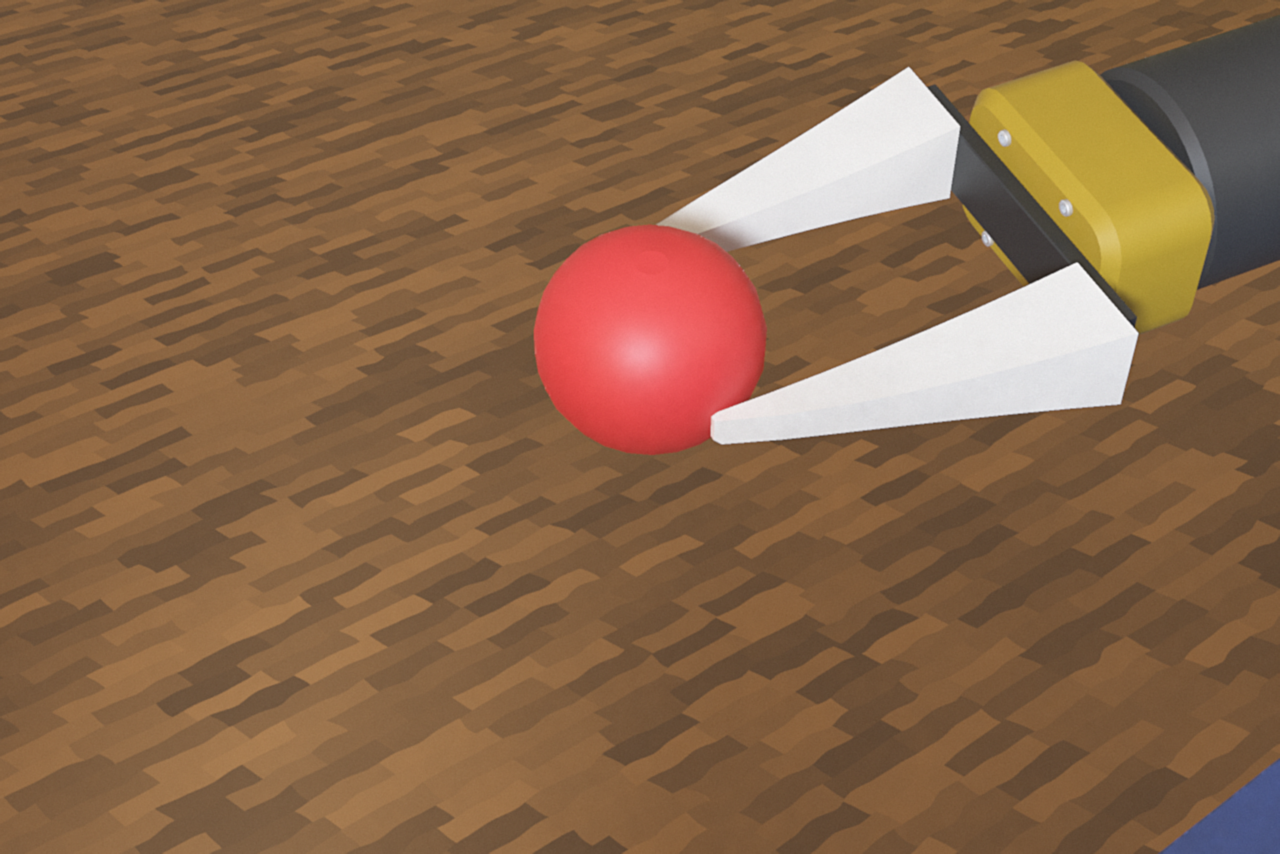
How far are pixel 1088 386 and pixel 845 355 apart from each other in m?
1.755

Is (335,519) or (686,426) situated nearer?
(686,426)

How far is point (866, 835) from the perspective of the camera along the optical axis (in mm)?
1682

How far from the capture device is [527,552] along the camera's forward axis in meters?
2.052

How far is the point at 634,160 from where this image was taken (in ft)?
9.517

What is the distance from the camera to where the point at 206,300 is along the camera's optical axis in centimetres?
255.5

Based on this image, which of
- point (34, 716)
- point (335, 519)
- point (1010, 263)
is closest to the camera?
point (1010, 263)

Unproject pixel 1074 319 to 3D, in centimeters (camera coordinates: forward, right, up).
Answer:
(63.2, 12.4, 3.1)

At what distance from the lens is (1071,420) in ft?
7.377

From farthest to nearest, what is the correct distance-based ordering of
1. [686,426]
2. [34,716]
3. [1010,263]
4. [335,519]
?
1. [335,519]
2. [34,716]
3. [1010,263]
4. [686,426]

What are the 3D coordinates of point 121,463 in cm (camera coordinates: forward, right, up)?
(222.1, -51.9, -3.7)

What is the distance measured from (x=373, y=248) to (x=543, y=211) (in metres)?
0.225

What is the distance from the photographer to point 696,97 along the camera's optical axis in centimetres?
310.2

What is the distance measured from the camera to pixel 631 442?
2.042ft

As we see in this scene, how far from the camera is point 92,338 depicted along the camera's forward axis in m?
2.474

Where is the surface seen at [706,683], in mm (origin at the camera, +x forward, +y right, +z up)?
(1861, 56, -215)

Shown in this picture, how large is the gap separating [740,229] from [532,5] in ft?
9.464

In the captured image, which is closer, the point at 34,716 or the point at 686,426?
the point at 686,426

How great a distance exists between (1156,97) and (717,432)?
171 millimetres

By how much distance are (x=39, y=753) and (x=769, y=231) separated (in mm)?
1280

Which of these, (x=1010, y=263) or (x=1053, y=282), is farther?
(x=1010, y=263)

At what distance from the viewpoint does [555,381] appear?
0.621m

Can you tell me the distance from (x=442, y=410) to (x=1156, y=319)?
167.2cm
